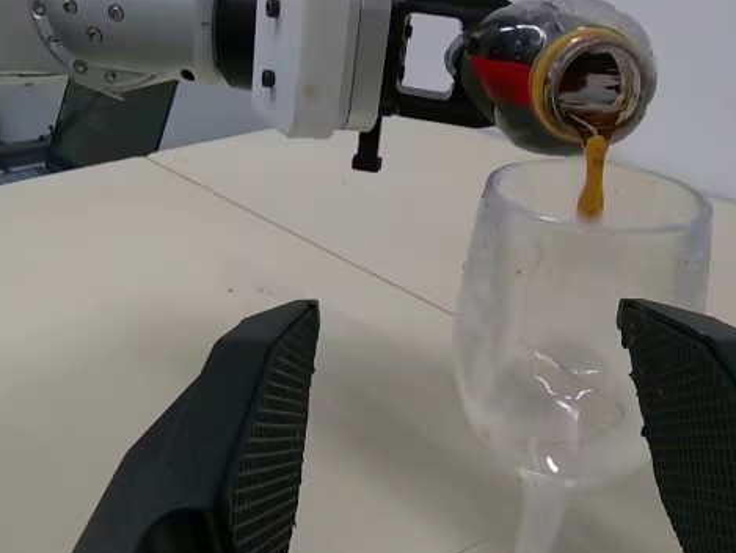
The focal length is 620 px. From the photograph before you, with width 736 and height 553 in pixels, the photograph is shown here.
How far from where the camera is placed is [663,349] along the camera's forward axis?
0.09 metres

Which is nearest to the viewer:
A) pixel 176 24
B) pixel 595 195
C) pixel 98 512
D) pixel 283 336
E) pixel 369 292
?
pixel 98 512

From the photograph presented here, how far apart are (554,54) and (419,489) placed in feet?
0.67

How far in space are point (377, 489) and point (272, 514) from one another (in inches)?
8.93

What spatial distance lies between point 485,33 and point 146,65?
0.413 ft

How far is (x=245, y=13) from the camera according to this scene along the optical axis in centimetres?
21.8

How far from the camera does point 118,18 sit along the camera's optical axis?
223 millimetres

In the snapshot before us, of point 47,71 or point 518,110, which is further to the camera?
point 47,71

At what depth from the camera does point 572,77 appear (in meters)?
0.16

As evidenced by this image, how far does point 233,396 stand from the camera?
7.0 cm

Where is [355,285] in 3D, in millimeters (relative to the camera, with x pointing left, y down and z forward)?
(8, 6, 451)

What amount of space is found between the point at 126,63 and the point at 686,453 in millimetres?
226

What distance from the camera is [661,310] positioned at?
91mm

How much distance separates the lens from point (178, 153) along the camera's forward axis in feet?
2.30

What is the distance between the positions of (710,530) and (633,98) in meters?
0.12

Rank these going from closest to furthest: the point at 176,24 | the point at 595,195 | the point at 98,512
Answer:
the point at 98,512
the point at 595,195
the point at 176,24

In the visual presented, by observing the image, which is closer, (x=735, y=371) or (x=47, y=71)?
(x=735, y=371)

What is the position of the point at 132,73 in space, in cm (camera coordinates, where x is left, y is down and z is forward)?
(9.0, -7.8, 24.0)

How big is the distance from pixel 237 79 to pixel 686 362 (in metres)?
0.20

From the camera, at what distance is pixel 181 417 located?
0.07m

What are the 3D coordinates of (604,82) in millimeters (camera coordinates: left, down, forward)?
(-62, -51, 158)

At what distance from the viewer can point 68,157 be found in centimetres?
97.8
